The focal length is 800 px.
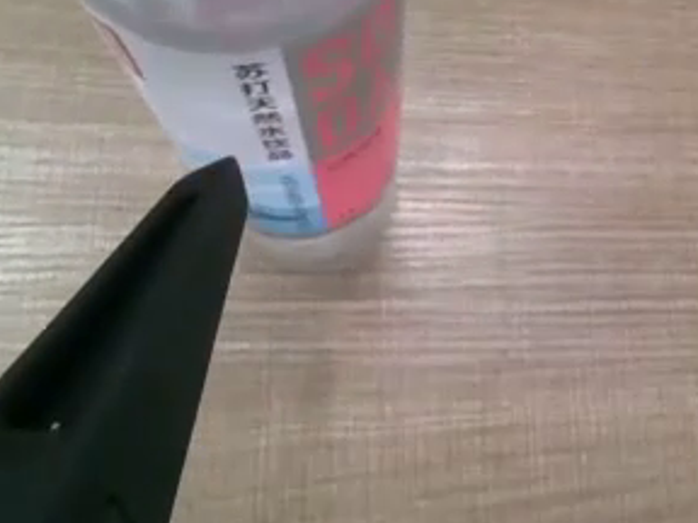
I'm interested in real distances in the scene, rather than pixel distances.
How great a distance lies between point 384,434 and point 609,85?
15.0 cm

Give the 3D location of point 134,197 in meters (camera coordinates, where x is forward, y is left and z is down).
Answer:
(0.279, 0.069, -0.022)

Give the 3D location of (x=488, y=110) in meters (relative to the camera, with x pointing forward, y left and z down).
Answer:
(0.282, -0.052, -0.055)

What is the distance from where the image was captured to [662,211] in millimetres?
272

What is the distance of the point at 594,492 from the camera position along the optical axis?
253 mm

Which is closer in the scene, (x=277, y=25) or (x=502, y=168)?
(x=277, y=25)

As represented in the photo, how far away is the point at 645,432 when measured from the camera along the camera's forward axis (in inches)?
10.09

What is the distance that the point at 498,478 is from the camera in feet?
0.837

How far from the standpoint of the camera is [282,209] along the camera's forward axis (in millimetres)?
200

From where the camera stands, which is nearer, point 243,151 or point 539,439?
point 243,151

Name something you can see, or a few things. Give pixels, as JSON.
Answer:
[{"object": "water bottle", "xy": [262, 30]}]

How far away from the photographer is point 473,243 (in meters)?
0.273

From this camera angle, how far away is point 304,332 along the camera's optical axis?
0.268 metres

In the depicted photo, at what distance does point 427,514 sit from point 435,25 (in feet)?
0.565

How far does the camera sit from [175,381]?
10.2 centimetres

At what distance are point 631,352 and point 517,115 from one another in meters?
0.094

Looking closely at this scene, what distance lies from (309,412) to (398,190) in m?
0.080
